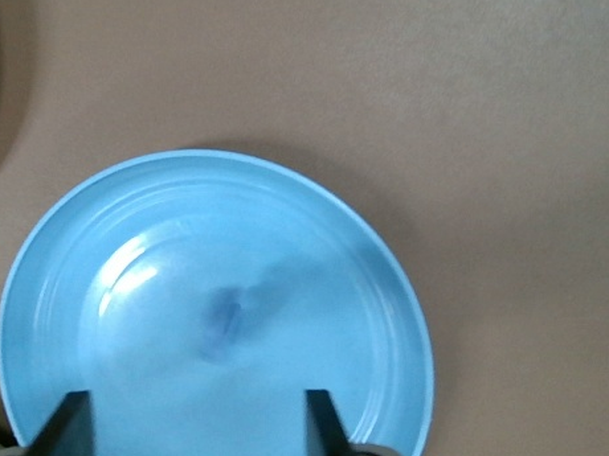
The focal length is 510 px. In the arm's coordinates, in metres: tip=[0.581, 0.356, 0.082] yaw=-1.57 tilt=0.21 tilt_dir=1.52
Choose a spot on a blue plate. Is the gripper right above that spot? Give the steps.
Blue plate: at (197, 288)
Spot straight below the gripper: (237, 340)
Error right in the image ≈ -0.018 m
Error up in the image ≈ 0.023 m
Image right, in the arm's axes = (cos(yaw), sin(yaw)) = (cos(-1.57), sin(-1.57)) = (0.001, -1.000)
Image up, in the arm's axes = (-sin(yaw), cos(yaw)) = (1.000, 0.001)
Move = error right × image right + error up × image up = -0.018 × (0.001, -1.000) + 0.023 × (1.000, 0.001) = (0.023, 0.018) m
Target = tip + move = (0.581, 0.356) + (0.023, 0.018) = (0.604, 0.374) m
Length of the move = √(0.023² + 0.018²) = 0.029 m
Lined up (within 0.02 m)? 0.029 ≥ 0.02, so no
